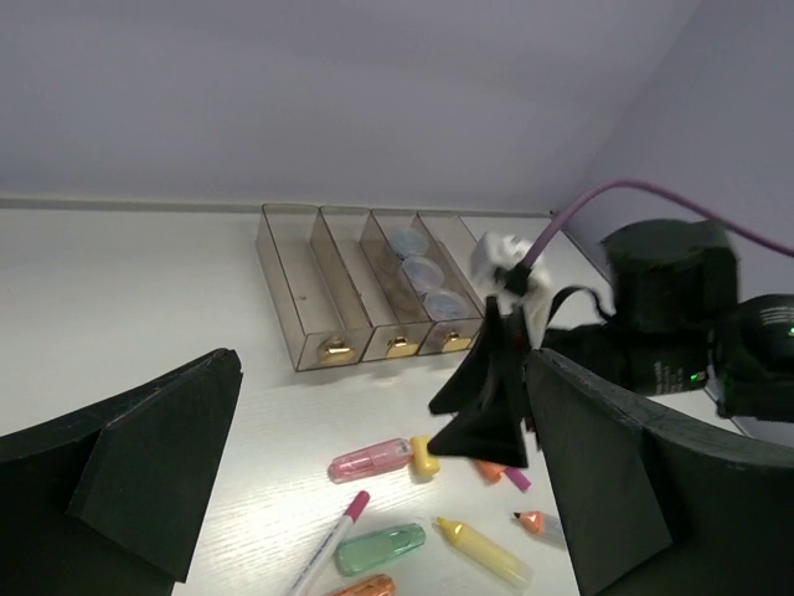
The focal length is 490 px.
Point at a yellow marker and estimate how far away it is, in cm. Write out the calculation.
Pixel: (426, 468)
Edges: (421, 436), (429, 476)
Span in pixels = √((429 − 421)² + (476 − 436)²) = 41 px
Real span ≈ 4.1 cm
Depth = focal length × real span / span in pixels = 490 × 4.1 / 41 = 49.0 cm
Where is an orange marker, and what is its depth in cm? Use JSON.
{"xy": [544, 527], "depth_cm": 49.3}
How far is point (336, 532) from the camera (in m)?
0.422
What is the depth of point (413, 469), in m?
0.498
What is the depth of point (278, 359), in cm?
53.4
